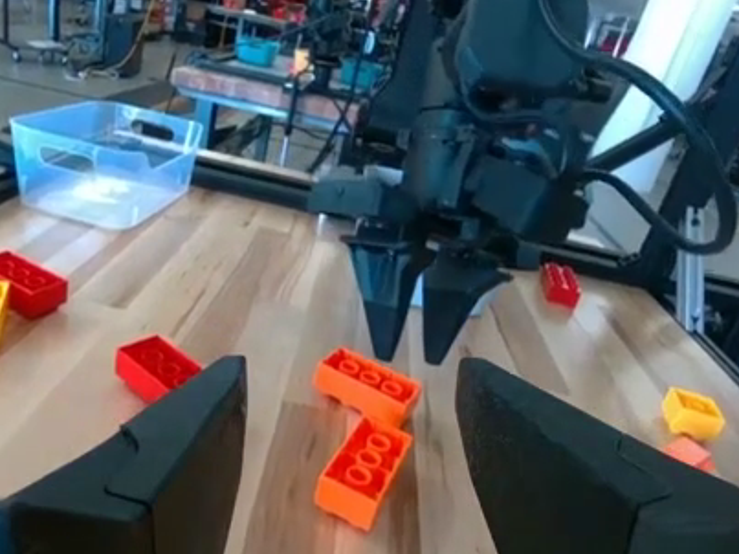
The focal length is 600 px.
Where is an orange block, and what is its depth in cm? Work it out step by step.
Pixel: (354, 380)
Opposite edges: (321, 364), (410, 408)
Apparent size = sqrt((410 - 321)^2 + (408 - 364)^2) = 99 px
Real size: about 6.3 cm
Distance from the camera = focal length * real size / apparent size = 600 * 6.3 / 99 = 38.2 cm
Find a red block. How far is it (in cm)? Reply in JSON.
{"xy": [37, 287], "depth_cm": 41.9}
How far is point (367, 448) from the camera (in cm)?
33.1
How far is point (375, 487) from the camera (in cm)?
31.1
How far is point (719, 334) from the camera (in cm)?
74.5
